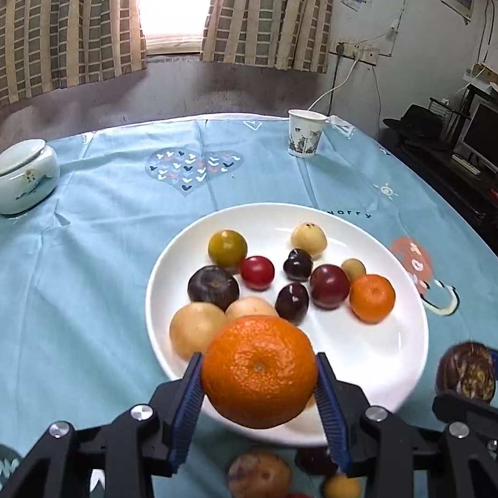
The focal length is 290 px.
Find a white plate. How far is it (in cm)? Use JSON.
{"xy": [384, 358], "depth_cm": 24.1}
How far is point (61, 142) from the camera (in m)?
0.478
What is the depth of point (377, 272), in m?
0.298
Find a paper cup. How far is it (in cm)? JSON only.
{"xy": [306, 124], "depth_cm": 45.0}
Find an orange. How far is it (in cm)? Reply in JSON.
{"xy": [259, 371], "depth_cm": 9.5}
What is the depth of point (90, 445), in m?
0.065
